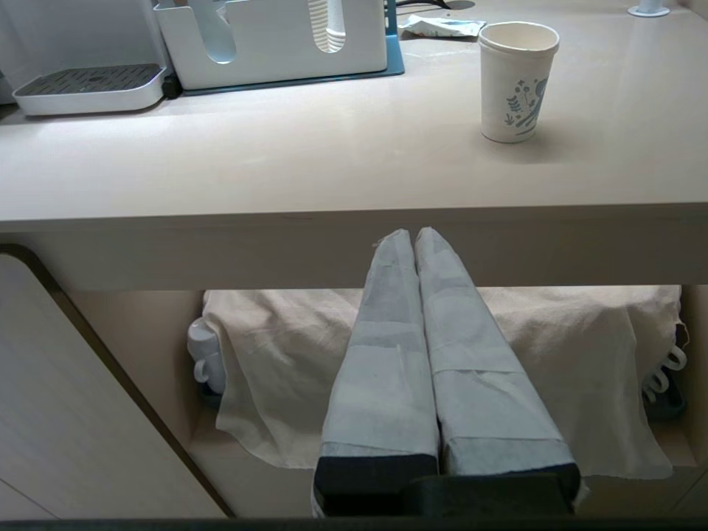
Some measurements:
* **pixel <178, 476> observed depth (centimeters):** 84
* **depth of pixel <377, 176> (centimeters):** 45
* **range pixel <33, 462> to pixel <580, 99> (centimeters):** 103
* **pixel <32, 140> depth estimate (centimeters):** 60
* **additional distance pixel <33, 462> beyond pixel <294, 164> (centimeters):** 37
* **Distance (pixel <294, 164>, pixel <135, 369>) (centimeters):** 39
